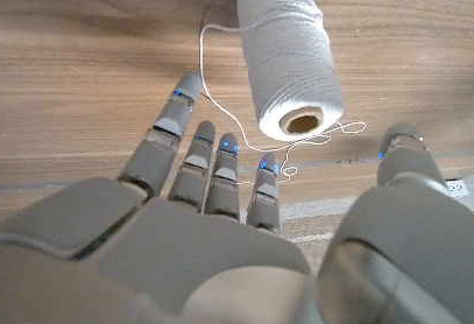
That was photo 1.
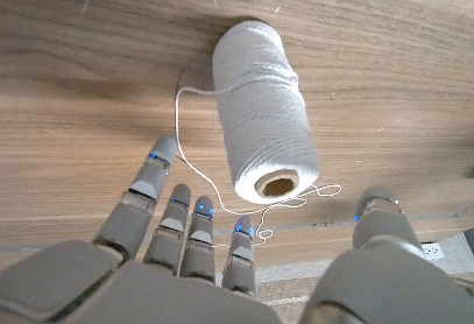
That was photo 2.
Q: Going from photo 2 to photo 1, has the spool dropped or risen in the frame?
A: Risen.
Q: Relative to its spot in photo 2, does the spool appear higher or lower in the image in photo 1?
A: Higher.
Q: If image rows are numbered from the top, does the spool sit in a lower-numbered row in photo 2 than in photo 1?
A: No.
